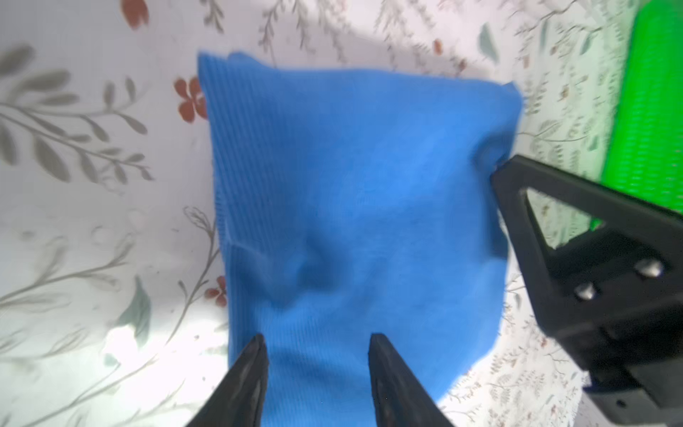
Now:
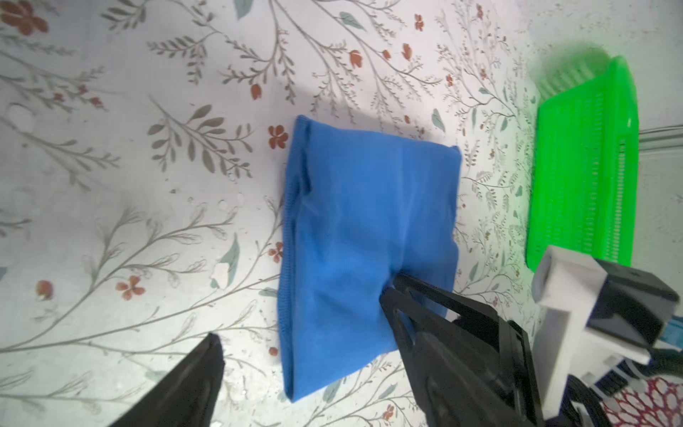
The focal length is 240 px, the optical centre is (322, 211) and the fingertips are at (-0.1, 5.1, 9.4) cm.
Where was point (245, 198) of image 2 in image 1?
[146, 217]
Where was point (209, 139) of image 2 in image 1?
[44, 118]
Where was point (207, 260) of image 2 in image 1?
[90, 328]
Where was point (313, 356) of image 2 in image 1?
out of view
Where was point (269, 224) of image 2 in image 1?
[201, 252]
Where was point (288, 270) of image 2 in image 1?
[231, 326]
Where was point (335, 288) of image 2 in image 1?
[310, 343]
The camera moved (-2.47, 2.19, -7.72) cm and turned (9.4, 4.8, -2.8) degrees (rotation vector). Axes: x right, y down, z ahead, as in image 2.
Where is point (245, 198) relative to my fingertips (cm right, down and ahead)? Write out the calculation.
In image 1: (146, 217)
Lens distortion: small
Corrected for the turn = (146, 217) rotated by (-9.4, -4.8, 2.8) degrees = (109, 249)
Disparity in x = 109 - 245 = -136 px
Pixels from centre = 109 - 322 = -213 px
Depth = (focal length * move right - pixels from centre * move ahead) / disparity = (240 * (-2.47) - (-213) * (-7.72)) / (-136) = (-592.8 - 1644.36) / (-136) = -2237.16 / (-136) = 16.4 cm
Right of the camera = (x - centre x) * depth / focal length = (245 - 322) * 16.4 / 240 = -5.3 cm
Down from the camera = (y - centre y) * depth / focal length = (198 - 211) * 16.4 / 240 = -0.9 cm
Offset = (right, down, depth) - fingertips = (-5.3, -0.9, 16.4) - (-0.1, 5.1, 9.4) = (-5.2, -6.0, 7.0) cm
Between the fingers? no
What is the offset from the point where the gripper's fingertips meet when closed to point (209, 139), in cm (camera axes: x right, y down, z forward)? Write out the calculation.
In image 1: (44, 118)
Lens distortion: small
Corrected for the turn = (44, 118) rotated by (-9.4, -4.8, 2.8) degrees = (14, 139)
Disparity in x = 14 - 209 = -195 px
Pixels from centre = 14 - 322 = -308 px
Depth = (focal length * move right - pixels from centre * move ahead) / disparity = (240 * (-2.47) - (-308) * (-7.72)) / (-195) = (-592.8 - 2377.76) / (-195) = -2970.56 / (-195) = 15.2 cm
Right of the camera: about -7.1 cm
Down from the camera: about -4.3 cm
Offset = (right, down, depth) - fingertips = (-7.1, -4.3, 15.2) - (-0.1, 5.1, 9.4) = (-7.0, -9.4, 5.8) cm
Between the fingers? no
